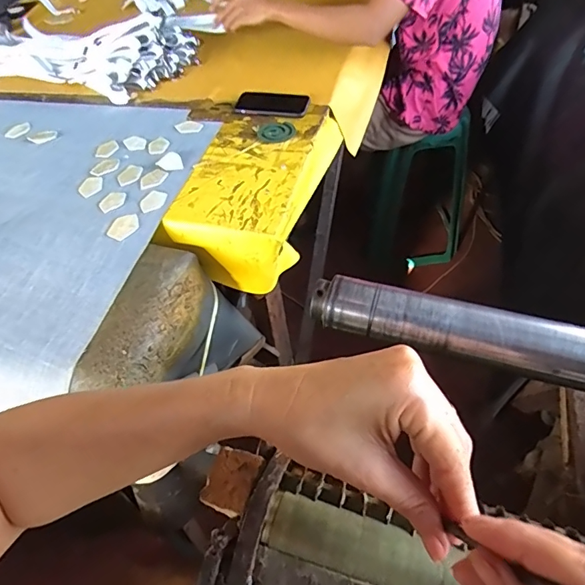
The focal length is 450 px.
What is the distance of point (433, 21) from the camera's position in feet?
3.896

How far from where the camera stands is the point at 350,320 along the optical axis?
30.9 centimetres

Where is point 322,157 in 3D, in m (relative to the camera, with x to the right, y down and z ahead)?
(0.061, -0.271, 0.912)

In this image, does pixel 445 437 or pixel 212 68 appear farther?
pixel 212 68

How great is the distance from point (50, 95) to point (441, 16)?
0.994 meters

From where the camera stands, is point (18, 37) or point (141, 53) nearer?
point (141, 53)

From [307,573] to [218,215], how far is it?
0.569m

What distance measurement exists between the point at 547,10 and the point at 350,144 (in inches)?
48.59

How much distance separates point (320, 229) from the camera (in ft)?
3.866

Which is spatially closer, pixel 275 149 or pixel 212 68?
pixel 275 149

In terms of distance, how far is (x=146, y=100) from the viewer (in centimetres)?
103.1

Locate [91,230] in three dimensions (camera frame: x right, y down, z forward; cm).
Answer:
(-31.8, -9.9, 72.1)

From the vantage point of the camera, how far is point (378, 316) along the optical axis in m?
0.303

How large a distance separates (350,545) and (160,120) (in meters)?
0.903

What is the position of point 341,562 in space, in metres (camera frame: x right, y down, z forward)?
(0.029, 0.159, 0.265)

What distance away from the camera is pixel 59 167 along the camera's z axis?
87.1cm

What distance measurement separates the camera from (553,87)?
126.0 cm

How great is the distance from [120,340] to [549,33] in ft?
4.634

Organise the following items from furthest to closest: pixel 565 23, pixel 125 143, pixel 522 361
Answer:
pixel 565 23
pixel 125 143
pixel 522 361

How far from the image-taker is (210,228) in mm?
728

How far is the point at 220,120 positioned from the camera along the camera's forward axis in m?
0.943

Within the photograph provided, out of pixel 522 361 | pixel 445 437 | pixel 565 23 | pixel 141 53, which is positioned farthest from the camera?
pixel 565 23

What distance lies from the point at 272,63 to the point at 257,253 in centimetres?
61.6
